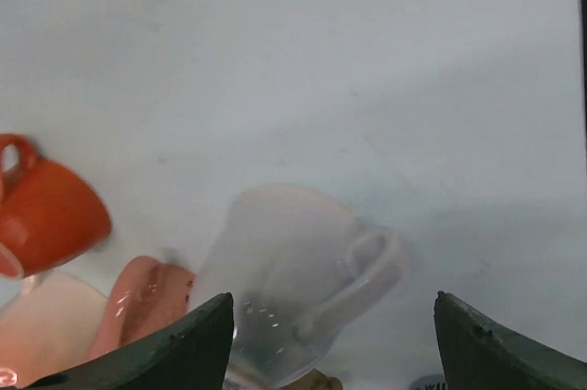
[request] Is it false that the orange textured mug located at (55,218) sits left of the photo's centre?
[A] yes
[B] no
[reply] [B]
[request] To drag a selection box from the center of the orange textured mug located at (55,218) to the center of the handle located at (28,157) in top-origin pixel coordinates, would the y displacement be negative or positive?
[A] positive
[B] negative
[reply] [B]
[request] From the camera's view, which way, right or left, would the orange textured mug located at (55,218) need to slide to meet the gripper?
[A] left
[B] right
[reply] [B]
